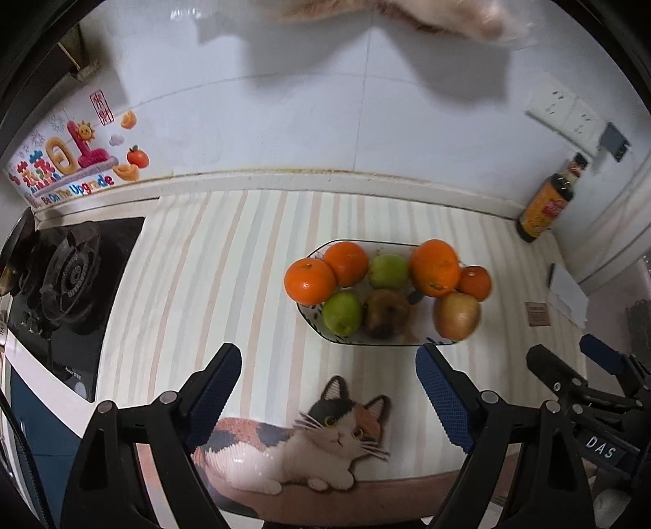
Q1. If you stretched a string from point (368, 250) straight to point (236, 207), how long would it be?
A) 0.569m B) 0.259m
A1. B

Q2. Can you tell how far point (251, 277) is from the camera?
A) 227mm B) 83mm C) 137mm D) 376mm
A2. D

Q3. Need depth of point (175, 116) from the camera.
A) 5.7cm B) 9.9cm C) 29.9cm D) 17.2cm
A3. C

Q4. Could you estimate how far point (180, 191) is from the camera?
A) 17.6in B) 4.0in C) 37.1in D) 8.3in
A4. A

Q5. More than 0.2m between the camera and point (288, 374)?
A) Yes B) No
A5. A

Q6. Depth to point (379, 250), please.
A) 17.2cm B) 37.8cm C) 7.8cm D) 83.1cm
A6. B

